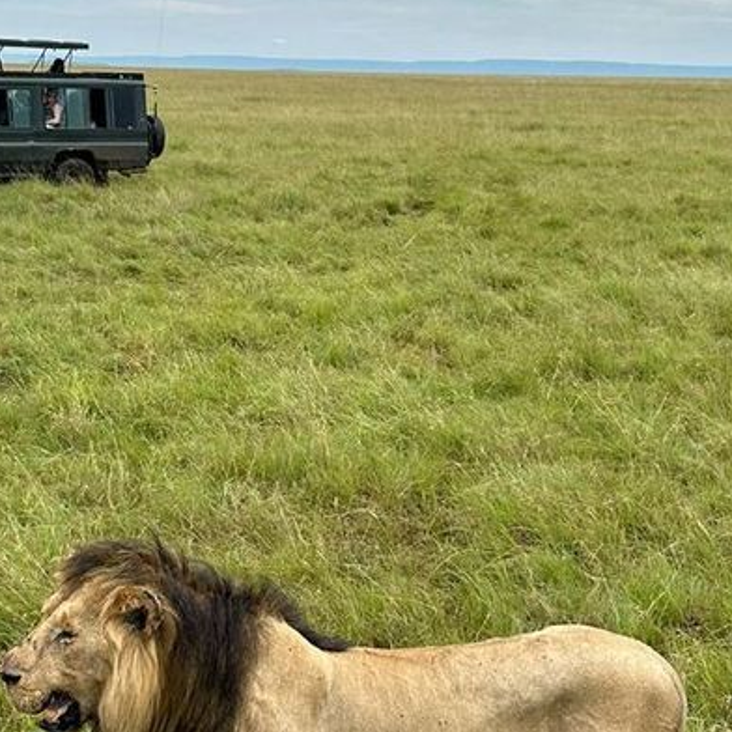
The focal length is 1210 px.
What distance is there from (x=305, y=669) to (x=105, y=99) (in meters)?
16.6

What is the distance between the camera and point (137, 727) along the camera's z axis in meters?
2.52

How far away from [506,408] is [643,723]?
501 cm

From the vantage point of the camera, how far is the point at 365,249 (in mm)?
13489

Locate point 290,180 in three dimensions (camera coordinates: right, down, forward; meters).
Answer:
(-1.17, -2.85, 18.60)

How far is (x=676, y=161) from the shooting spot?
21.6 meters

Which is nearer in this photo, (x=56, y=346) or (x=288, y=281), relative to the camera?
(x=56, y=346)

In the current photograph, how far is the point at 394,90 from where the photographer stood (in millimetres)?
63992

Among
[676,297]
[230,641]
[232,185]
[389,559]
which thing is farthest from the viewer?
[232,185]

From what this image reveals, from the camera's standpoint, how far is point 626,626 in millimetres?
4659

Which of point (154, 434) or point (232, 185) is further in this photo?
point (232, 185)

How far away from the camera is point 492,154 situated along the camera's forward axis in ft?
72.9

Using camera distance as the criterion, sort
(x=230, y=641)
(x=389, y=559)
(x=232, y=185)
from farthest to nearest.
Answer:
(x=232, y=185) > (x=389, y=559) > (x=230, y=641)

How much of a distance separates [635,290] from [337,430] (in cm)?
478

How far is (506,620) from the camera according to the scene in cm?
470

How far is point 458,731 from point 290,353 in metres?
6.35

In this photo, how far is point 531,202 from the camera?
16.3 m

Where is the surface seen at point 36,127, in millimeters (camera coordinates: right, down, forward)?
(-4831, -3486, 17629)

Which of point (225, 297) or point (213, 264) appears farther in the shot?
point (213, 264)

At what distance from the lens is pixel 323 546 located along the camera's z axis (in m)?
5.44

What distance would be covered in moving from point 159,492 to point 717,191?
13313mm

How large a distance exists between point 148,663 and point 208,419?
4.81 m

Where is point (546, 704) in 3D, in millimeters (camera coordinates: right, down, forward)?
(401, 757, 2691)
